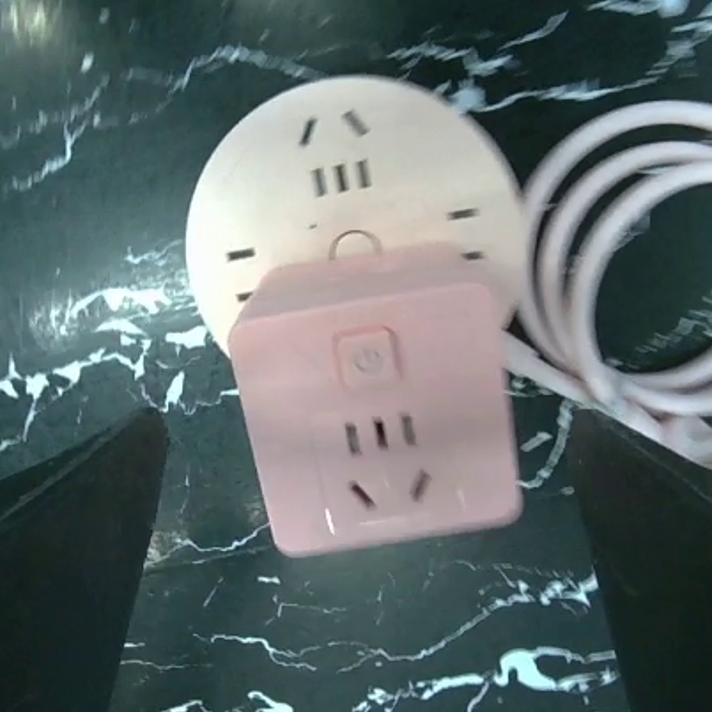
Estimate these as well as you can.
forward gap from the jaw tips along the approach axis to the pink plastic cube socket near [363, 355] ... 1 cm
